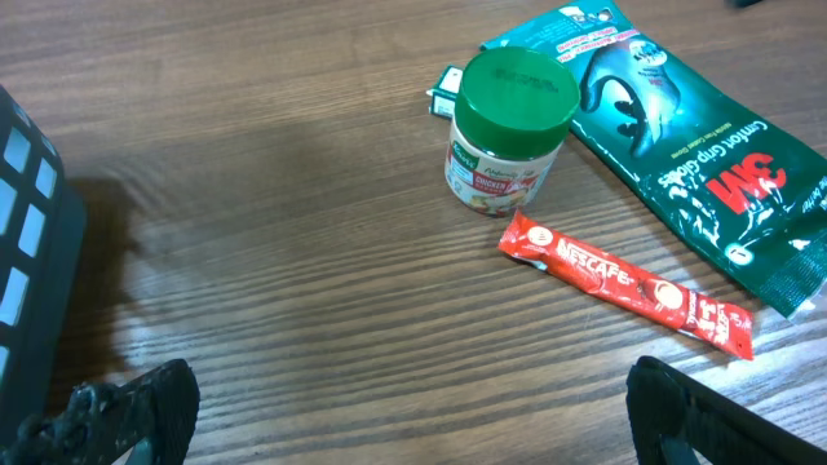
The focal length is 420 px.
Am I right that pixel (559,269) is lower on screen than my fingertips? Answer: no
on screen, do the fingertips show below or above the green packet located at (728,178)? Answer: below
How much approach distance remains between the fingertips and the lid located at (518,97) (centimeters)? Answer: 16.2 cm
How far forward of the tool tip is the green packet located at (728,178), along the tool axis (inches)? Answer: 8.1 in
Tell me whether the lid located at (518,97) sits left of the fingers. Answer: no
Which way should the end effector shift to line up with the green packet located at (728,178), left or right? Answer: right
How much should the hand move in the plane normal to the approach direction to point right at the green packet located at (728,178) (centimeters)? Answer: right by 21.7 cm / down by 2.1 cm
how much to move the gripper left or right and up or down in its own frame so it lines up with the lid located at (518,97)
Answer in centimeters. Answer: right by 5.5 cm / up by 3.9 cm
